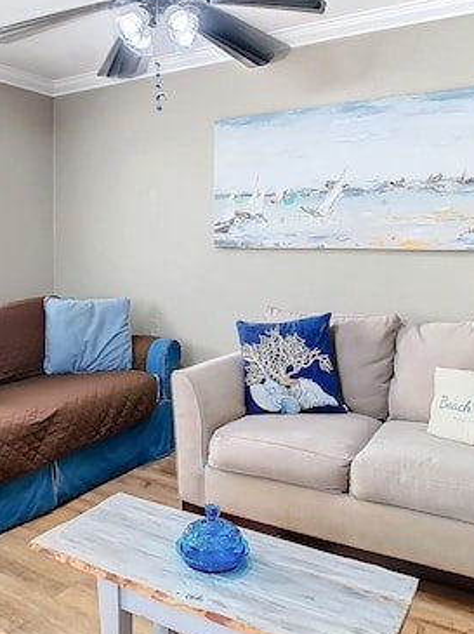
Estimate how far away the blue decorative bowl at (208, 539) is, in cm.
164.6
